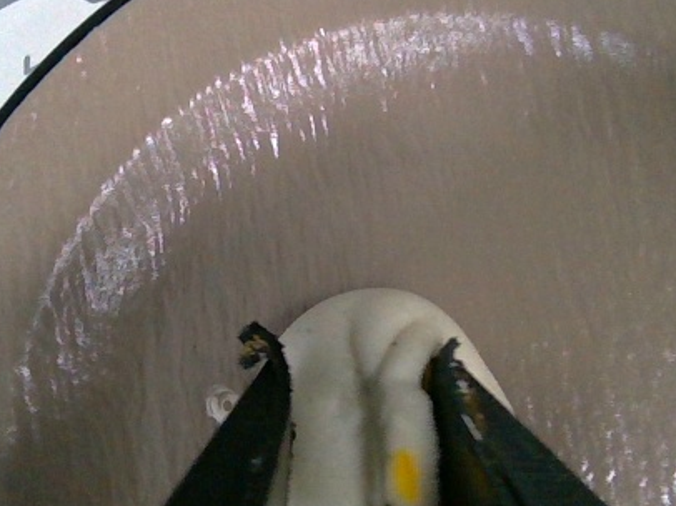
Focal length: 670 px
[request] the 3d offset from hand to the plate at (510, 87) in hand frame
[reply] 3.7 cm right, 2.7 cm up, 5.8 cm forward
